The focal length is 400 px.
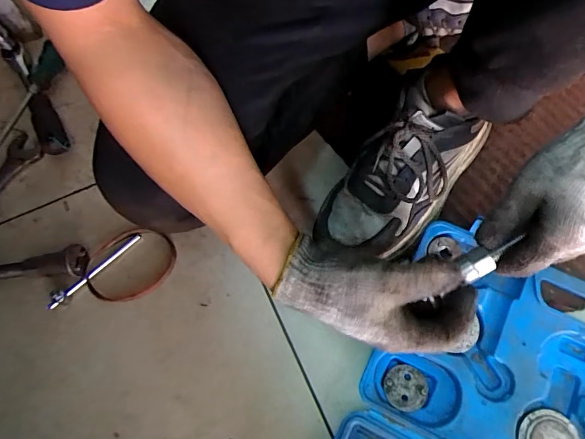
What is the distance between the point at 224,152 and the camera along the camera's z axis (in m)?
0.299

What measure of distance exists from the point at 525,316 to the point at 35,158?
0.575 metres

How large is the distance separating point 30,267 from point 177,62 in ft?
0.913

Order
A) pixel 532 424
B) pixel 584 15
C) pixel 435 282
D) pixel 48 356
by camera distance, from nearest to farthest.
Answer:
1. pixel 584 15
2. pixel 435 282
3. pixel 532 424
4. pixel 48 356

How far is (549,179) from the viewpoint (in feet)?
0.902

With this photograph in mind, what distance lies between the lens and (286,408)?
0.380 m

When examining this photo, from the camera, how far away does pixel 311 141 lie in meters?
0.489

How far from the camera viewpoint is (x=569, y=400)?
34.8 centimetres

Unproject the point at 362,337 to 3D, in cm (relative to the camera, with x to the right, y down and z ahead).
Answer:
(5.3, 8.8, 29.3)

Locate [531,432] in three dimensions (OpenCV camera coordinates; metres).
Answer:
(0.210, 0.187, 0.332)

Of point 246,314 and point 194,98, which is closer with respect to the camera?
point 194,98

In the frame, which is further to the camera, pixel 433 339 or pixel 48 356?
pixel 48 356

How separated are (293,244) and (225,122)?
0.105 meters

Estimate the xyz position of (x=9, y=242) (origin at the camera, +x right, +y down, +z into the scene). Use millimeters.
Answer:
(-298, 25, 451)

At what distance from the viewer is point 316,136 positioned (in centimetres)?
49.2

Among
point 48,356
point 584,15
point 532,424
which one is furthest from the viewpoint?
point 48,356

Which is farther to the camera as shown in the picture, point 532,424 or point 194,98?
point 532,424

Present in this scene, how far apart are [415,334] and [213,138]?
20.8 cm

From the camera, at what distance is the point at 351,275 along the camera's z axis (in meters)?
0.282

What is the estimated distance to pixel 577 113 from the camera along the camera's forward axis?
47.2cm

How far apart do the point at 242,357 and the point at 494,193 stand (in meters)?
0.334

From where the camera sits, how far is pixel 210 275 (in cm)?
43.9

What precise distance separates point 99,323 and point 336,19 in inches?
15.17
